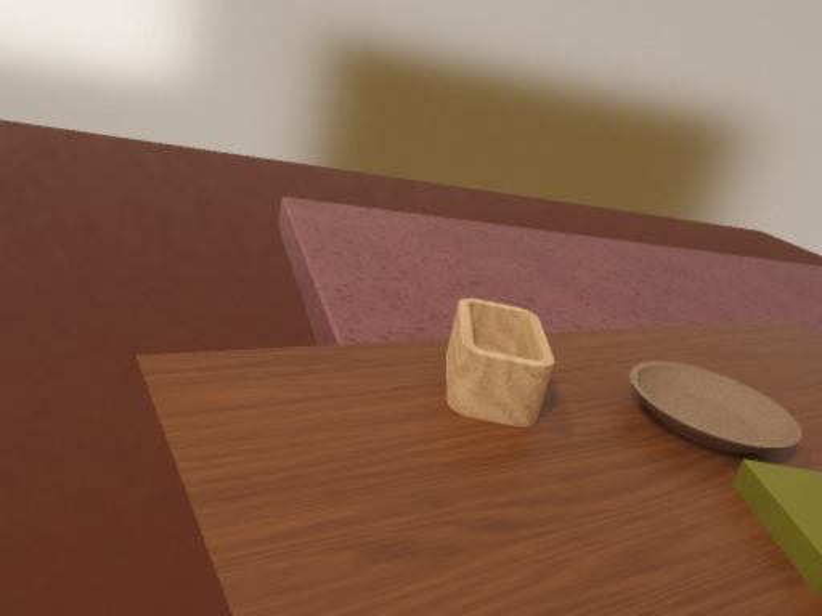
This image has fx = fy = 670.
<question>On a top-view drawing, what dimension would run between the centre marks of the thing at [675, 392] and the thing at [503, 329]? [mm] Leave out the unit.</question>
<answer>115</answer>
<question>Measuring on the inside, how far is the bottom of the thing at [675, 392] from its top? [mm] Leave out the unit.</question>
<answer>11</answer>
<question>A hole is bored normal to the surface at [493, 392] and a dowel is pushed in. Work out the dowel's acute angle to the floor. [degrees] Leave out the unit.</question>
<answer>0</answer>
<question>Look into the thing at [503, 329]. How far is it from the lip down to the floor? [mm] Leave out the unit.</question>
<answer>26</answer>
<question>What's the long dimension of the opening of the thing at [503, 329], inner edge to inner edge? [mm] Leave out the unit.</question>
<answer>62</answer>
